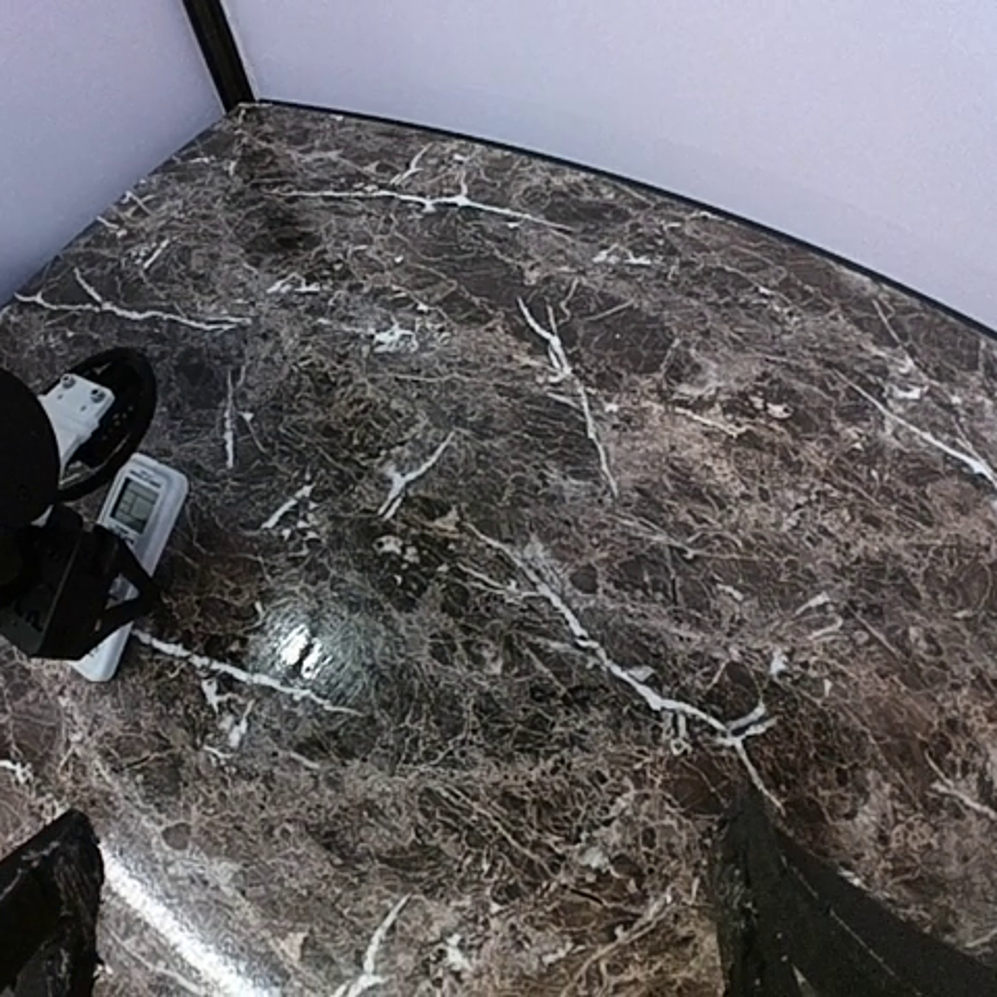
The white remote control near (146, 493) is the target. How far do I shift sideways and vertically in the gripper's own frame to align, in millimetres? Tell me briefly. It's 154 mm left and 84 mm down.
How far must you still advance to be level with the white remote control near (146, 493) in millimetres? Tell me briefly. Estimated 305 mm.
